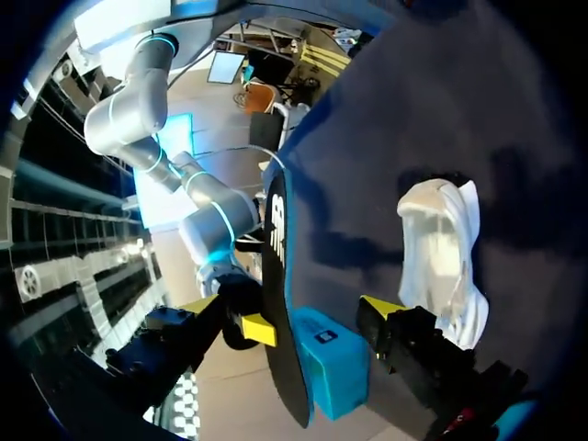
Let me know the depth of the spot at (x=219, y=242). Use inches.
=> Somewhere near 15.0 inches.
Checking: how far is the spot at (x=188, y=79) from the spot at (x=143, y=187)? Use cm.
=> About 161.8 centimetres apart.
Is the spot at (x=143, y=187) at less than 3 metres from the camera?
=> yes
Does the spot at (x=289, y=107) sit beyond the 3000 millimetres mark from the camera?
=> no
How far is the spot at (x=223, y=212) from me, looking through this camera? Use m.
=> The spot at (x=223, y=212) sits about 0.385 metres away.
